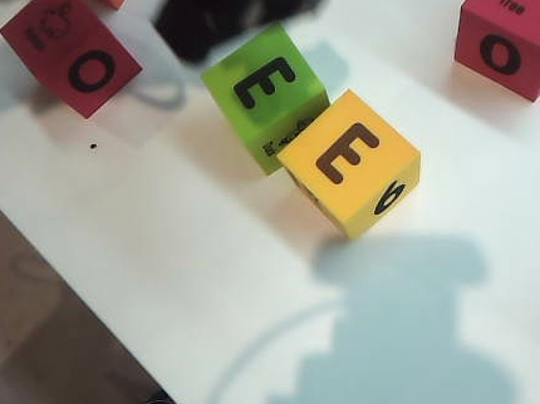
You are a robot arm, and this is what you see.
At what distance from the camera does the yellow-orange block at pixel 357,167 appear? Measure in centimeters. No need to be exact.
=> 27cm
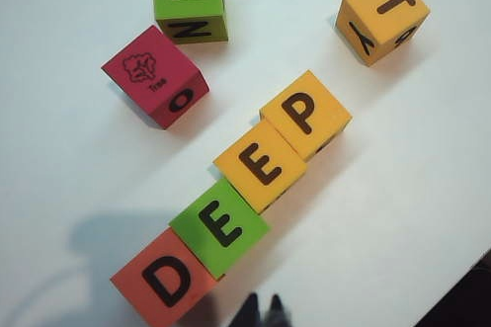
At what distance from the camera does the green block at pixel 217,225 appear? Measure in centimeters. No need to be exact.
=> 31cm
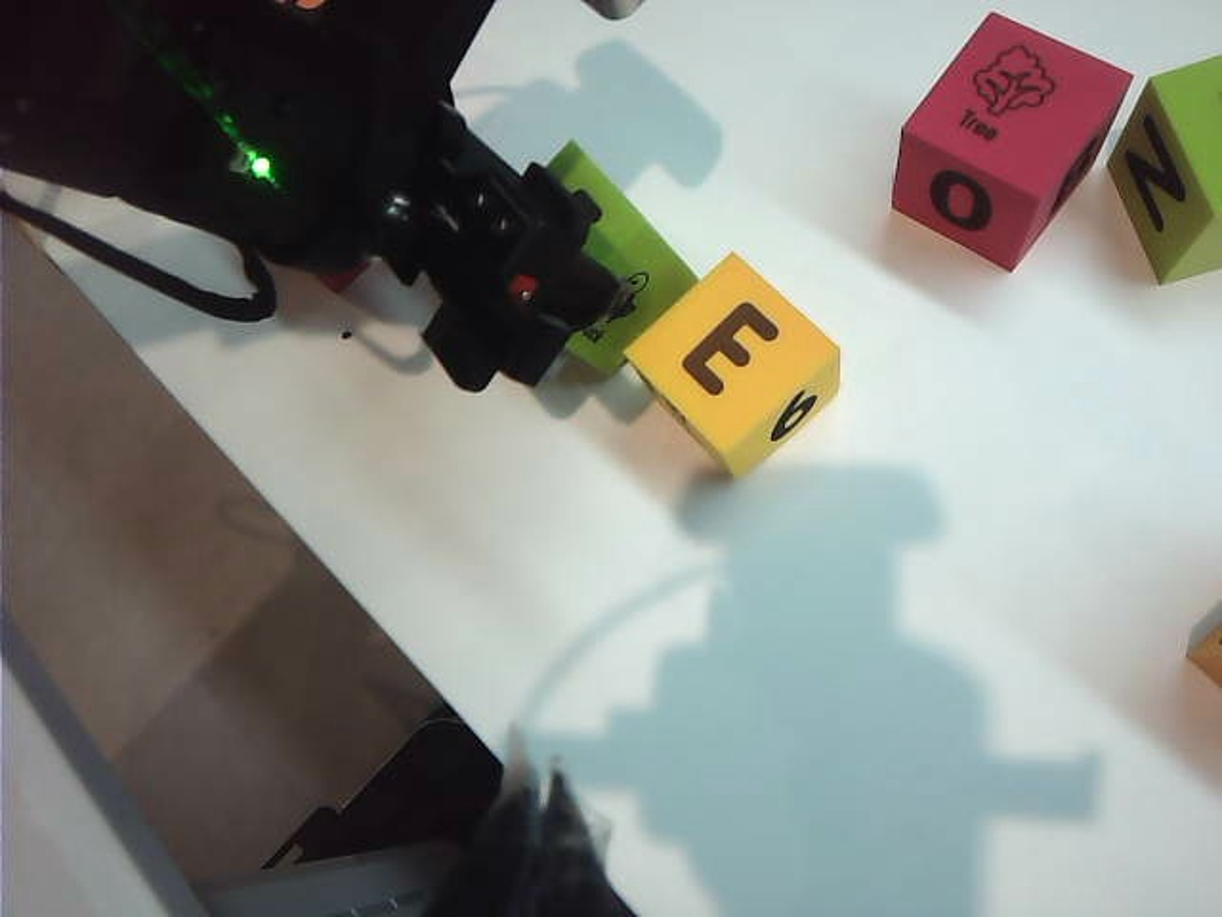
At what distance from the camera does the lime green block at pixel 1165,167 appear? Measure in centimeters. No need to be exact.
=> 28cm
